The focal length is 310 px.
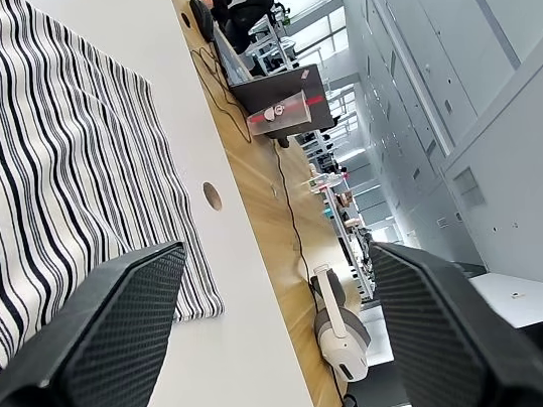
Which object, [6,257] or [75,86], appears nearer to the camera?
[6,257]

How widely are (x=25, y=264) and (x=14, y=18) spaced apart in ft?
0.668

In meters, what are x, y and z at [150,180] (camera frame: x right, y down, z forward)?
(-0.130, -0.024, 0.340)

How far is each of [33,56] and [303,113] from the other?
2.282 ft

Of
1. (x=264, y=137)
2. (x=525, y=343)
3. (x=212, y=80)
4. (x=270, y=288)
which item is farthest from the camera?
(x=264, y=137)

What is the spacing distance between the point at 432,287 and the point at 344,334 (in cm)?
62.8

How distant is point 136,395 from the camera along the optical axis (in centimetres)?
7.1

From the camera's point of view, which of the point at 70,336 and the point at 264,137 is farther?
the point at 264,137

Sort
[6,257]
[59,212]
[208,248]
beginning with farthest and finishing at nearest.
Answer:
[208,248] > [59,212] > [6,257]

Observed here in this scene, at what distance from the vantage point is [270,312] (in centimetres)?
48.0

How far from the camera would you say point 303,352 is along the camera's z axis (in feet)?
1.841

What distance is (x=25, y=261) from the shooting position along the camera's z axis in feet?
0.610

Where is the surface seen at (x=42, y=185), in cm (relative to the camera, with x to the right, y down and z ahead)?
(-15.7, -1.2, 21.8)

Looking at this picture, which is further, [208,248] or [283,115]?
[283,115]

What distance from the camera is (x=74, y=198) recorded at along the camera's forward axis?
237mm

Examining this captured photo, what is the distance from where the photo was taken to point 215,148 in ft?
1.853

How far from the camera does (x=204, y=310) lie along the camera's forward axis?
322mm

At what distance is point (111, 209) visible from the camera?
267mm

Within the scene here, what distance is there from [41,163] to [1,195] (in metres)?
0.041

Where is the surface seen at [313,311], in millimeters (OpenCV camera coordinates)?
(105, 270, 736)

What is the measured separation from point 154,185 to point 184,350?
0.572 ft

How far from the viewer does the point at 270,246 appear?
2.117ft
